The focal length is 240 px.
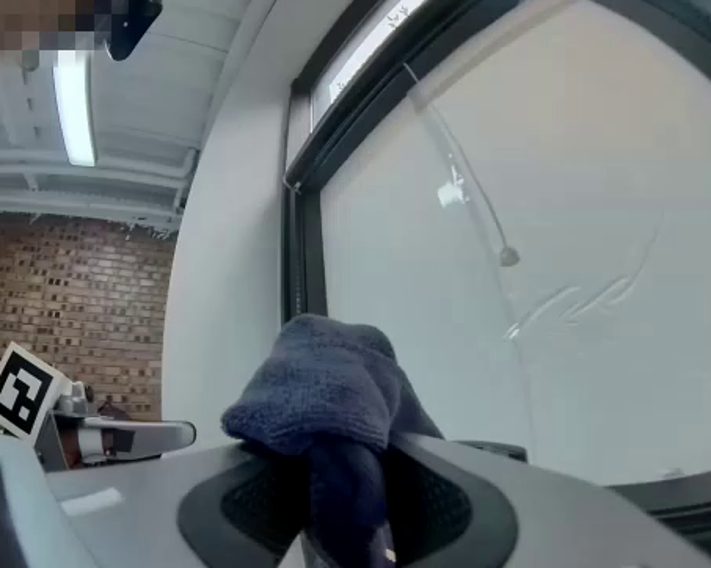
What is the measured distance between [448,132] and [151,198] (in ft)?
7.407

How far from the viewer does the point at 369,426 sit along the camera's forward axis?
0.073m

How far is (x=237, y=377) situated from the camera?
0.483 meters

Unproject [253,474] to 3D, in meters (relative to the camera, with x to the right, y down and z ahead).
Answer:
(-0.031, 0.057, 0.054)

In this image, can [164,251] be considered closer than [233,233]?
No

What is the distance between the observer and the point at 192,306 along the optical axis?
477 millimetres

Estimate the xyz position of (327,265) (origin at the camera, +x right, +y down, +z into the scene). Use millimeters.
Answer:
(-74, -48, 621)

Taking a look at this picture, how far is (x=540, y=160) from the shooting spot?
0.805 feet

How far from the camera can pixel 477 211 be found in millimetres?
311

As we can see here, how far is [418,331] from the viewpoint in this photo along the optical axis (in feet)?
1.174

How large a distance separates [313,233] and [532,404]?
61.1cm

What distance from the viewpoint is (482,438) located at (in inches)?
9.40

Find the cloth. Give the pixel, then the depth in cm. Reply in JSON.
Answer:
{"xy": [322, 402], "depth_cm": 7.1}

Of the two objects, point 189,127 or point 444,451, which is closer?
point 444,451

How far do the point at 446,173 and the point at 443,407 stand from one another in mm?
361

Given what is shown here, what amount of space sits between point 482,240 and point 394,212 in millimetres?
192

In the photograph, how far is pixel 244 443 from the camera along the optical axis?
0.073 metres

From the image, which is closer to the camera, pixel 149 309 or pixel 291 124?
pixel 291 124
